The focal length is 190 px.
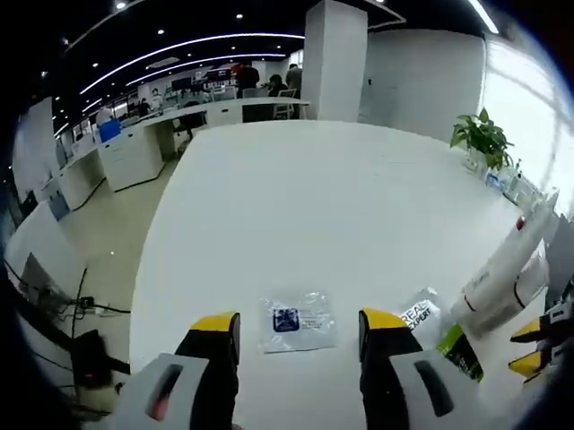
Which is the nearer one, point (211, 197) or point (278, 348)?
point (278, 348)

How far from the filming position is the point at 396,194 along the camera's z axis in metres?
0.328

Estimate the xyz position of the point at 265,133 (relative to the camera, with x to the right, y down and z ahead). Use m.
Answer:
(-0.105, -0.315, 0.583)

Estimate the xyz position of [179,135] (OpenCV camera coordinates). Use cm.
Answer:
(-197.7, -155.2, 251.1)

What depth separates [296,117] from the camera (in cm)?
255.9

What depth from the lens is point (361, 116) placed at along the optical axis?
2698 millimetres

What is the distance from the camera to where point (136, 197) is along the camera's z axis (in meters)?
1.507

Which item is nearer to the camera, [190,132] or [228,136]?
[228,136]

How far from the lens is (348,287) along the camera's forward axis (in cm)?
18.2

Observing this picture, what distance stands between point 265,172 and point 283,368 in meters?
0.326

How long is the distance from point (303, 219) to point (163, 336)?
0.727ft

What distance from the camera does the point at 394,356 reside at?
5.6cm

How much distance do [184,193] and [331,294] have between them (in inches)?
11.63

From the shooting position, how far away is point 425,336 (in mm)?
134

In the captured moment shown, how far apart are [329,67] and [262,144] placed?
2.264 metres

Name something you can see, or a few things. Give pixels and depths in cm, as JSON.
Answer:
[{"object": "dark blue label", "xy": [293, 321], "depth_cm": 15.3}, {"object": "white counter", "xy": [341, 206], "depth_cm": 28.4}]

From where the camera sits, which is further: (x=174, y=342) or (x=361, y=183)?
(x=361, y=183)

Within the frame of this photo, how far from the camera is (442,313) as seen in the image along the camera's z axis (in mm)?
151
